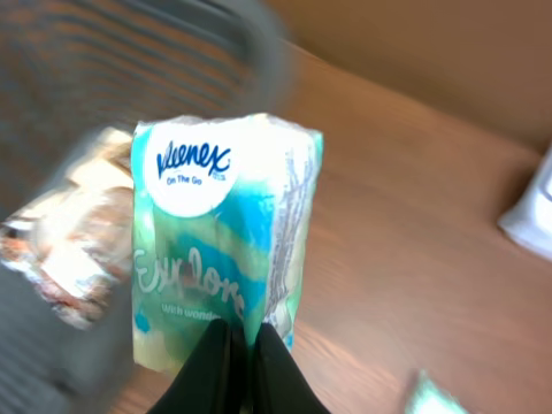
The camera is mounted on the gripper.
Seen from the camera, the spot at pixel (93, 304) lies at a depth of 39.4 cm.
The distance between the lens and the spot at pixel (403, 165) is 54.0 cm.
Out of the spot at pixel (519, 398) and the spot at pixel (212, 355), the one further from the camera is the spot at pixel (519, 398).
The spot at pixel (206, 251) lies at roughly 8.2 cm from the camera.
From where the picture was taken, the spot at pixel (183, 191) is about 8.1 cm away.
